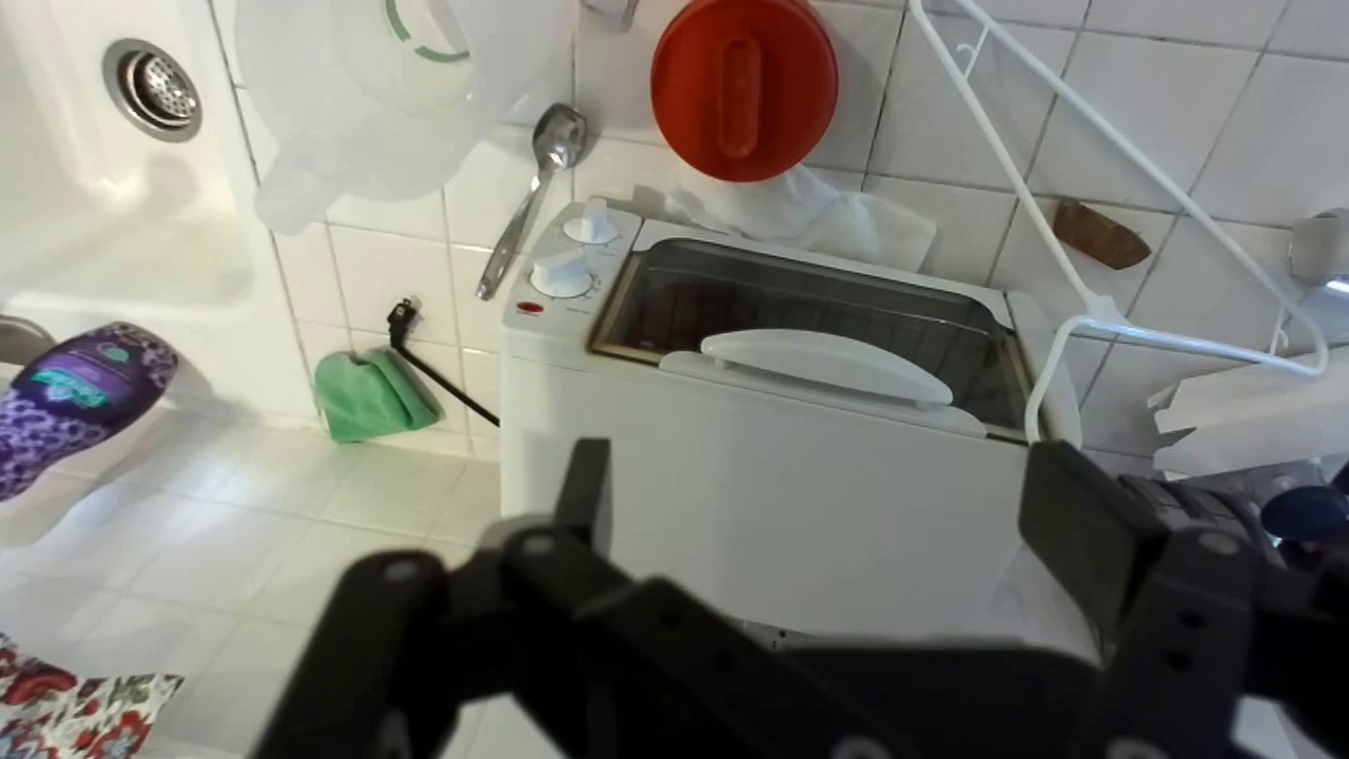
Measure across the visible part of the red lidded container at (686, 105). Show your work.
True span ≈ 12.0 cm
Edges: (650, 91), (838, 91)
Apparent span = 838 - 650 = 188 px
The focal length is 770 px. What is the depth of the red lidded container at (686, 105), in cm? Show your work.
Distance = focal length × true span / apparent span = 770 × 12.0 / 188 = 49.1 cm
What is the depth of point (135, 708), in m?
0.52
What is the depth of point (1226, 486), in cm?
68.0
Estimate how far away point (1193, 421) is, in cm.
61.7
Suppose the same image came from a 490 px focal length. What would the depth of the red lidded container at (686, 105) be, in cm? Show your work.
Distance = focal length × true span / apparent span = 490 × 12.0 / 188 = 31.3 cm
